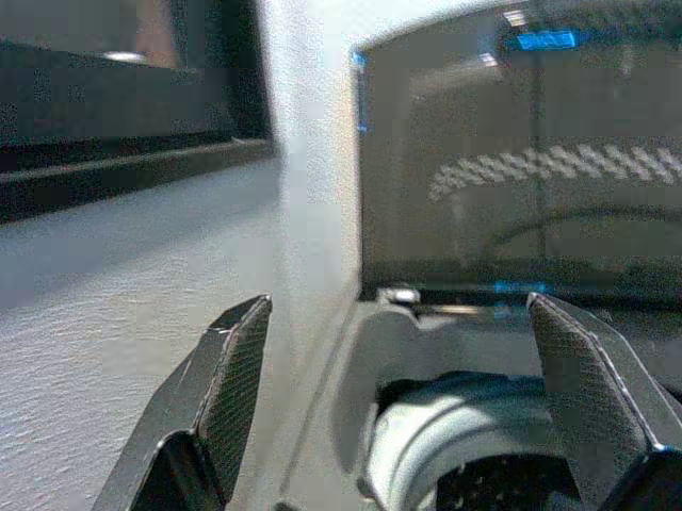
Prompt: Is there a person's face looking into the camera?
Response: No, there is no face looking into the camera.

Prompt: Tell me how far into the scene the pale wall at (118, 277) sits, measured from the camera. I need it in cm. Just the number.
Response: 36.9

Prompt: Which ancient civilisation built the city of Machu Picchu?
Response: The Inca built Machu Picchu.

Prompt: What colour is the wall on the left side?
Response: White or pale grey

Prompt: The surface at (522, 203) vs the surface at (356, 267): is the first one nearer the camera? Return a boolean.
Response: true

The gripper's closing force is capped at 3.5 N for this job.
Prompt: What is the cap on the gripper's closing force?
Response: 3.5 N

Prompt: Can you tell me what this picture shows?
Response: Two dark, textured gripper fingers reach toward a pale appliance-like object with a rounded opening and a dark, shiny raised panel, beside a white wall.

